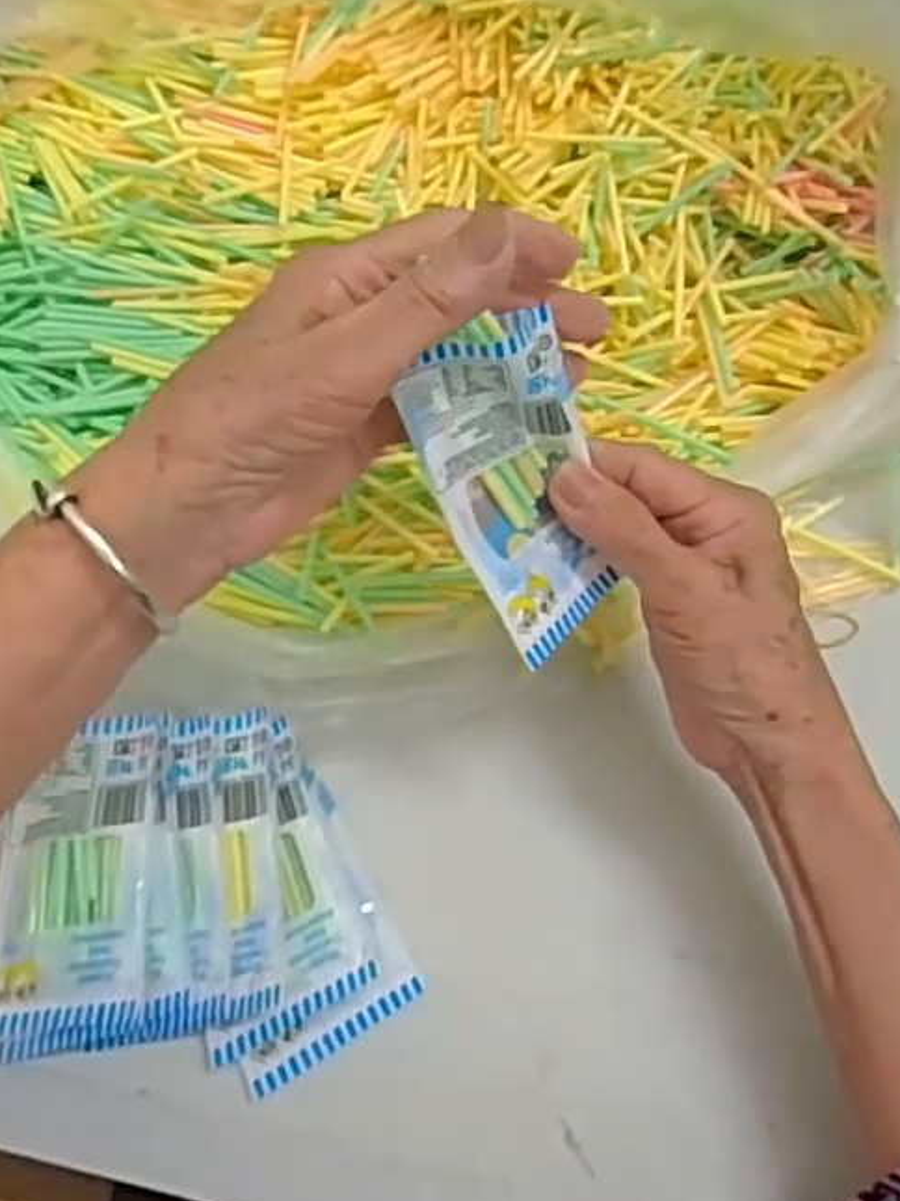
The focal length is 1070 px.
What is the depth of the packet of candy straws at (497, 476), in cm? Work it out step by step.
Endpoints: (462, 327), (566, 641)
Physical span ≈ 10.2 cm
Span in pixels = √((566 − 462)² + (641 − 327)²) = 331 px
Distance from the camera = focal length × physical span ÷ span in pixels = 1070 × 10.2 ÷ 331 = 33.0 cm
